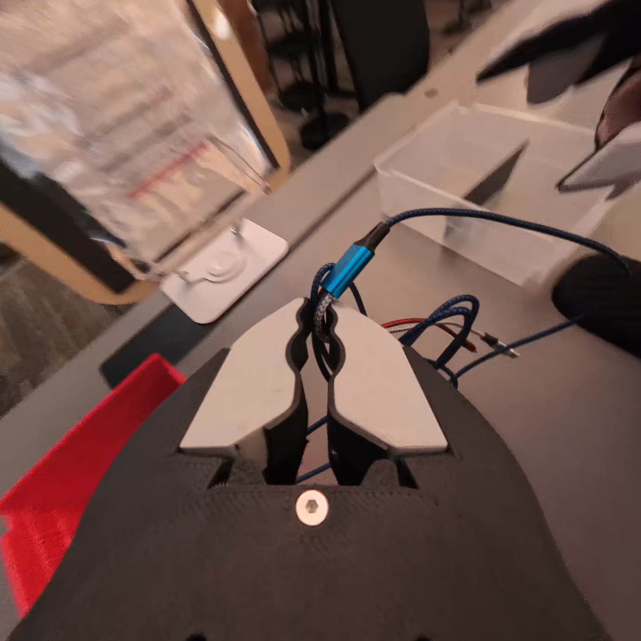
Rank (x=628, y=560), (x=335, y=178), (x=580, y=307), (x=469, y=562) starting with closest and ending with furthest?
1. (x=469, y=562)
2. (x=628, y=560)
3. (x=580, y=307)
4. (x=335, y=178)

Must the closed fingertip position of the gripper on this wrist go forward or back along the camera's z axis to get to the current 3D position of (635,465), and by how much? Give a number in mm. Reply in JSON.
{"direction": "forward", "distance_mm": 133}

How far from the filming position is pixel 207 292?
0.50 m

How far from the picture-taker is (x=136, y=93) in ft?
0.95

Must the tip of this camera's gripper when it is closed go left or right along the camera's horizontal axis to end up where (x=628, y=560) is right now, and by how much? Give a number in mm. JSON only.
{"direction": "right", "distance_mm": 283}

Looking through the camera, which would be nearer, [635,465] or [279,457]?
[279,457]

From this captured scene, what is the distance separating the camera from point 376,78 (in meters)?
0.84

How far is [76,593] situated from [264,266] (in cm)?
49.0

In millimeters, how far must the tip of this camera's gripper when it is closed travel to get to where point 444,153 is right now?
564

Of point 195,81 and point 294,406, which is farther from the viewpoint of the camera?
point 195,81

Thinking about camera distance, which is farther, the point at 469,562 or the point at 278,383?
the point at 278,383

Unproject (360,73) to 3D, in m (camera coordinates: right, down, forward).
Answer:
(0.118, -0.725, 0.790)

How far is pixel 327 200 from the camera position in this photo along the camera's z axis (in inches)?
22.46

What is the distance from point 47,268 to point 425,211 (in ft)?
1.25

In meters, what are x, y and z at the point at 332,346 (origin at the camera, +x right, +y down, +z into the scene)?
(0.005, 0.010, 0.102)

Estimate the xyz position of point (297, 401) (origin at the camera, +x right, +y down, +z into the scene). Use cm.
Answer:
(-0.6, 2.3, 7.5)

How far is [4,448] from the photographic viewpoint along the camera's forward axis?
1.387ft

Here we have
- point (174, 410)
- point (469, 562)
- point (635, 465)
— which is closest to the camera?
point (469, 562)

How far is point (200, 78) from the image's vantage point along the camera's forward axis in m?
0.32

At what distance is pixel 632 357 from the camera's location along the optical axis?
12.74 inches

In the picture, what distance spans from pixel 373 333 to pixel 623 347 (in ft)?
1.37

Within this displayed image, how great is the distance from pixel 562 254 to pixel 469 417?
42.6 centimetres

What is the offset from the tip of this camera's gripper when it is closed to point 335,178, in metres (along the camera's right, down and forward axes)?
(0.034, -0.309, 0.458)

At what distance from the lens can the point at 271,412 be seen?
0.236 ft

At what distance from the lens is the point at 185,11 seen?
293mm

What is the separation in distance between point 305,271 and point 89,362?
1.357 feet

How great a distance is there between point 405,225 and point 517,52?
36.7 centimetres
